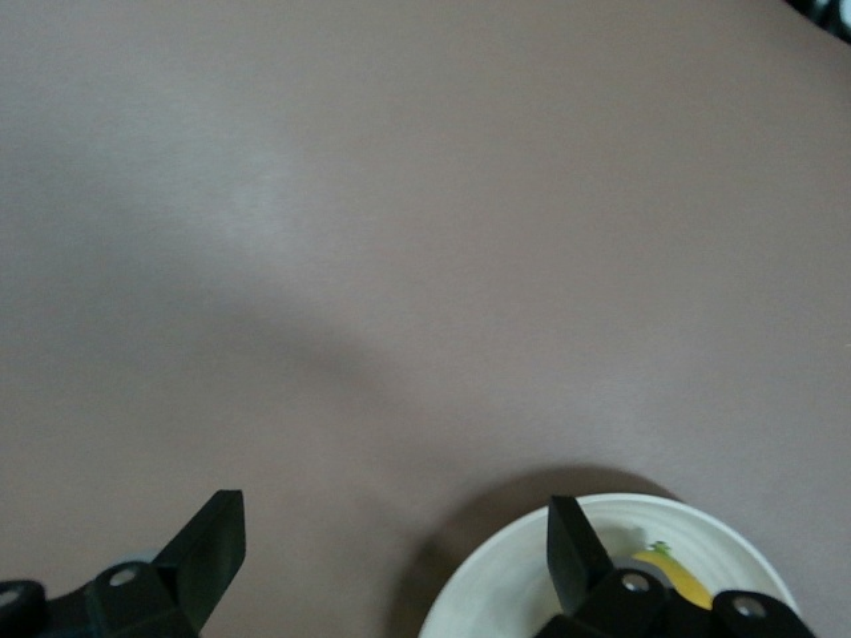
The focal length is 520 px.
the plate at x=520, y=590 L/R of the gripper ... right
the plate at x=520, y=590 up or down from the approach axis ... down
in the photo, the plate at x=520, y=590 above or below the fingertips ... below
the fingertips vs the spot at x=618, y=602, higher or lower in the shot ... higher
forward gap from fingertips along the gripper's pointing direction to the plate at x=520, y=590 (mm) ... 84
